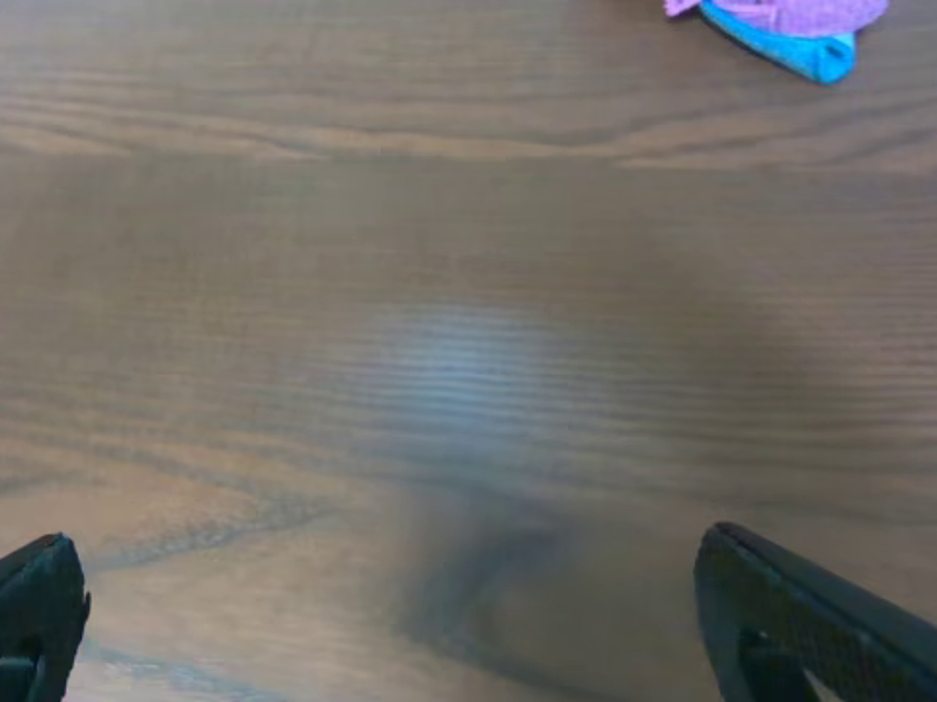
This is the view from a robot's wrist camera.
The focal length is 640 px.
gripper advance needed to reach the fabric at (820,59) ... 27.3 cm
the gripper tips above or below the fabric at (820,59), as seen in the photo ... Below
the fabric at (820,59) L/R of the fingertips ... Right
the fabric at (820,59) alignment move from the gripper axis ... 22.0 cm right, 7.3 cm up
